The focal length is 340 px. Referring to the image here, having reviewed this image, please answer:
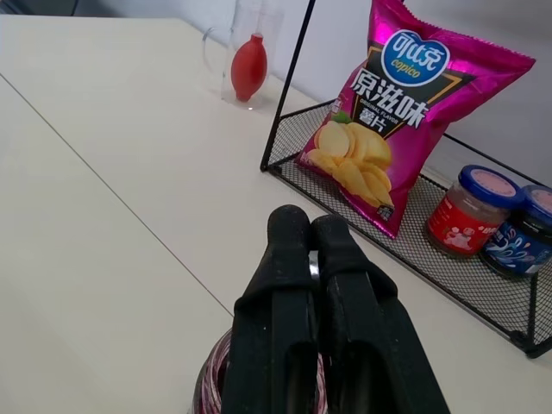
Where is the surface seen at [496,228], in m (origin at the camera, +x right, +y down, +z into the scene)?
(0.216, 0.021, 0.324)

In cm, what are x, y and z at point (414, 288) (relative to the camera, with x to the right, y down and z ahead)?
(12.8, 7.3, 30.3)

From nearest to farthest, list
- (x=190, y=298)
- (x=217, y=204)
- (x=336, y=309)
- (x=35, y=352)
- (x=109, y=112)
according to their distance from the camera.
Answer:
1. (x=336, y=309)
2. (x=35, y=352)
3. (x=190, y=298)
4. (x=217, y=204)
5. (x=109, y=112)

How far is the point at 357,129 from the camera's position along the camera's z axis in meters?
0.315

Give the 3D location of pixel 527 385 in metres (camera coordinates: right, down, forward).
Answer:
(0.195, 0.135, 0.257)

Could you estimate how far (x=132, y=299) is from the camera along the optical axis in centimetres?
22.5

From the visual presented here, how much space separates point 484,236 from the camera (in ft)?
1.067

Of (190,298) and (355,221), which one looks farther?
(355,221)

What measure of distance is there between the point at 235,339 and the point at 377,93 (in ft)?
0.932

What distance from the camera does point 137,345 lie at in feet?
0.669

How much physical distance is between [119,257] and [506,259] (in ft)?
1.169

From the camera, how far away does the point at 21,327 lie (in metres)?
0.194

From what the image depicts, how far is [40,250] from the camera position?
23.4 centimetres

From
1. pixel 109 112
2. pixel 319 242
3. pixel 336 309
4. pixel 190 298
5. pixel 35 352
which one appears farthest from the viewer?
pixel 109 112

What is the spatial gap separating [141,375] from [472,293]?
28.8 cm

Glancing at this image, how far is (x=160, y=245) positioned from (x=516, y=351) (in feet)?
0.999

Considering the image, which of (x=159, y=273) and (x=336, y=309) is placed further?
(x=159, y=273)

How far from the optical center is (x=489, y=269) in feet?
1.151

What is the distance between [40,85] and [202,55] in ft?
0.946

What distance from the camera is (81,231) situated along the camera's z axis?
0.256 meters

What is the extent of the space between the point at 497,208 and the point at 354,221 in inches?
5.03

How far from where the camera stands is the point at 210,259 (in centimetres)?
26.8

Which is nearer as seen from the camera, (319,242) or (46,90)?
(319,242)
